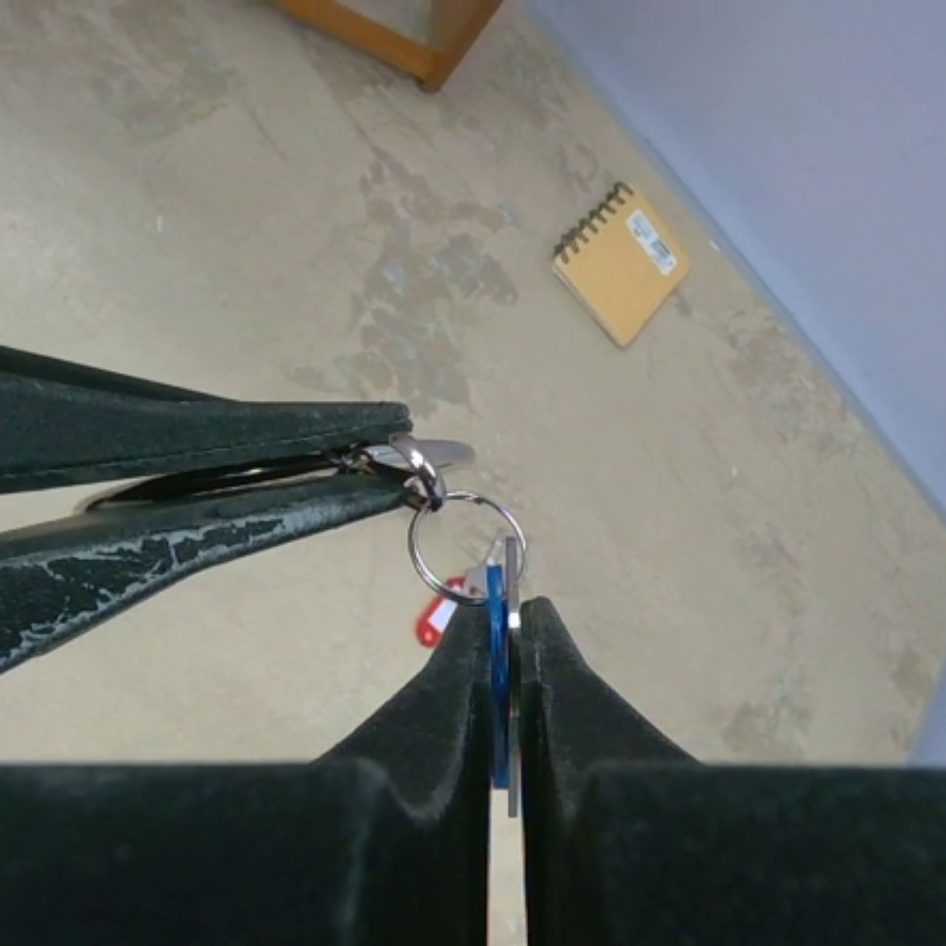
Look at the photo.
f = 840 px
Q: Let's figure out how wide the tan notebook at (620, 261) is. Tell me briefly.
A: To fit around the tan notebook at (620, 261), the fingers should spread 8.4 centimeters.
